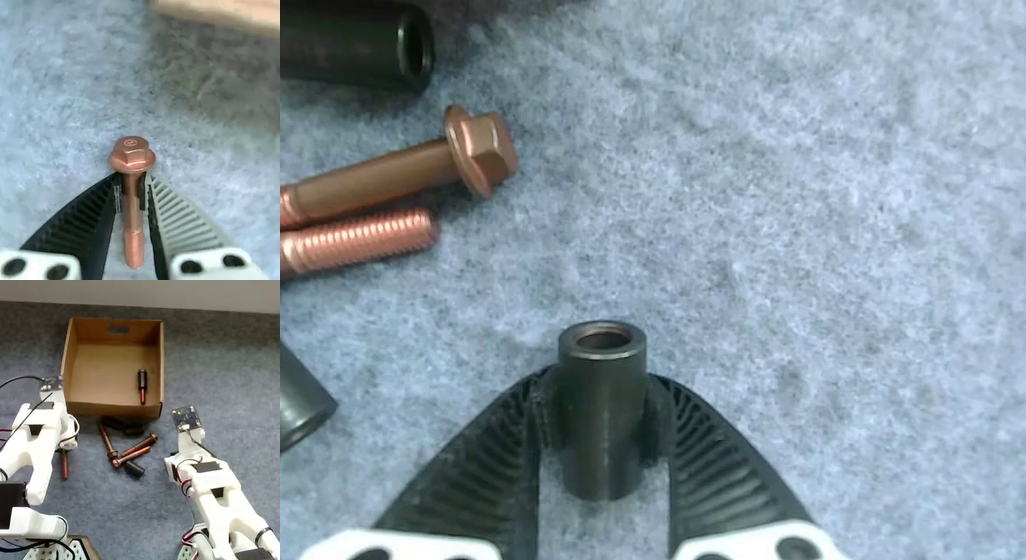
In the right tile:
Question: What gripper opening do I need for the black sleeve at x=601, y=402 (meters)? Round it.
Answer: 0.02 m.

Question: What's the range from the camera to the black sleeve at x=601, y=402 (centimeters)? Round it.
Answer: 11 cm.

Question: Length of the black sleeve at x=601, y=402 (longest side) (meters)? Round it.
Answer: 0.04 m.

